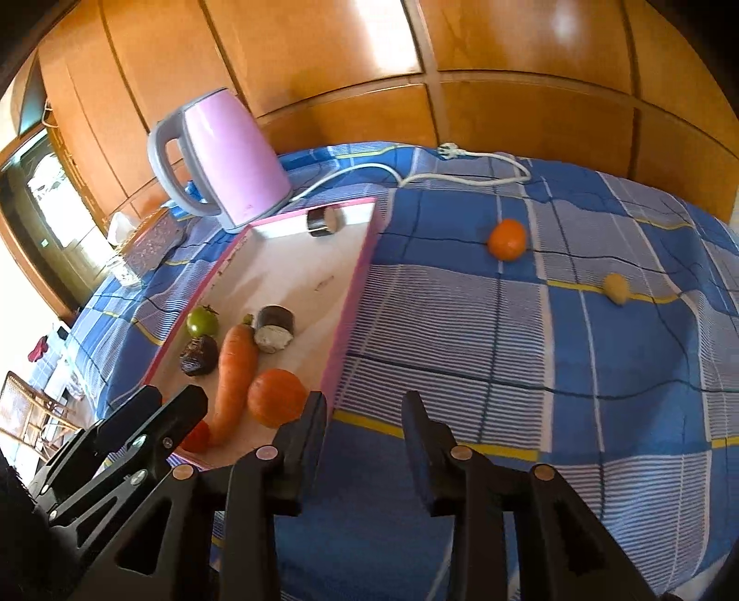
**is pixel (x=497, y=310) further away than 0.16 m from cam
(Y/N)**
Y

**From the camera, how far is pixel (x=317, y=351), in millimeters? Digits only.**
213

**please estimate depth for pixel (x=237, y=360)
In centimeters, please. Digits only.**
19.5

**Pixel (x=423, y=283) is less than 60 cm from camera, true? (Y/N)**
Y

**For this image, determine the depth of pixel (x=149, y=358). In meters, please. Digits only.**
0.274

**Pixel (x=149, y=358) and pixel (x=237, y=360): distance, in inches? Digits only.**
7.4

